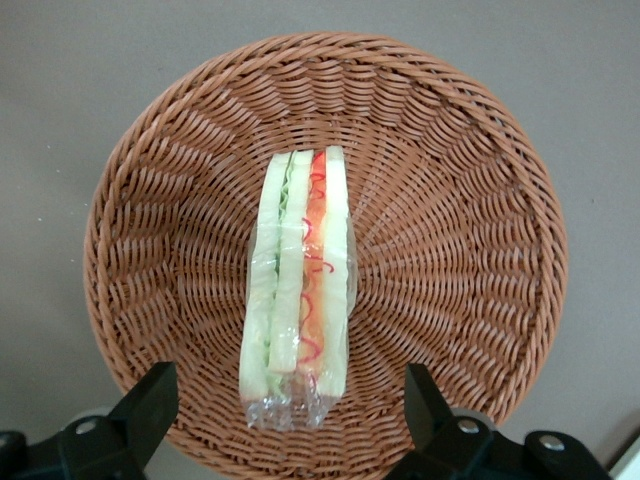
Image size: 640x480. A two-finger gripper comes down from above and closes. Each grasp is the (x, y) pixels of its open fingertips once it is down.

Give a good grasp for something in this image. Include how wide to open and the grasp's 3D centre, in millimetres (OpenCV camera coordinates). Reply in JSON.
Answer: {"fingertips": [[219, 290], [379, 289]], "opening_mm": 81, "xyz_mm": [-12, 22, 195]}

